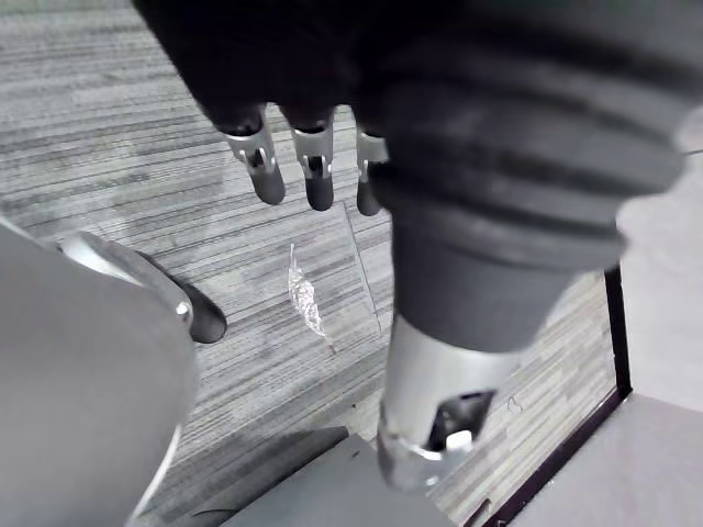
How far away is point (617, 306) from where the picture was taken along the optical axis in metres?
1.194

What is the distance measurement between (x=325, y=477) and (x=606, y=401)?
119.3 centimetres

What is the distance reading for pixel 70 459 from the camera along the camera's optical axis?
0.430ft

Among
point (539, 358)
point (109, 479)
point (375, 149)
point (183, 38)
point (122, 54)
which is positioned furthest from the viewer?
point (539, 358)

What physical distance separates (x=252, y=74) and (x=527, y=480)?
1238 mm

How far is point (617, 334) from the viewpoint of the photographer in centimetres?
123.1

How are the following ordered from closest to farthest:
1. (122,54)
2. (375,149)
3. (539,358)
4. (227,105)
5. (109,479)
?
(227,105) < (375,149) < (109,479) < (122,54) < (539,358)

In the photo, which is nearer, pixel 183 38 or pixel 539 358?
pixel 183 38

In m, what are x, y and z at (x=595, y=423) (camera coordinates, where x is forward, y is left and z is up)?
(1.153, -0.831, -0.524)

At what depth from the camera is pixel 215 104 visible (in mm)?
91

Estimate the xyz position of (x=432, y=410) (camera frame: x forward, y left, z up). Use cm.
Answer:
(9.1, -2.0, -3.7)

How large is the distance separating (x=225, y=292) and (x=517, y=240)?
53.6cm

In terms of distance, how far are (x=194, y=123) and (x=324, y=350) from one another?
43.5cm

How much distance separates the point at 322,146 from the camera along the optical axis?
14.1cm

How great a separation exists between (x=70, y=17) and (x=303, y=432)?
71.3cm

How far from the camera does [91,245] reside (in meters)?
0.220

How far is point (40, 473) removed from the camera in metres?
0.120

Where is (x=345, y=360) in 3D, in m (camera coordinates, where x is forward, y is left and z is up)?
(0.652, 0.026, -0.172)

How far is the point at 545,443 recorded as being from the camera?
1024mm

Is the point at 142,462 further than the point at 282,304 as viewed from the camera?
No

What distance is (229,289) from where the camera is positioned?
540 mm

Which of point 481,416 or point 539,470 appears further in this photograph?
point 539,470

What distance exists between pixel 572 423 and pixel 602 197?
1346 millimetres
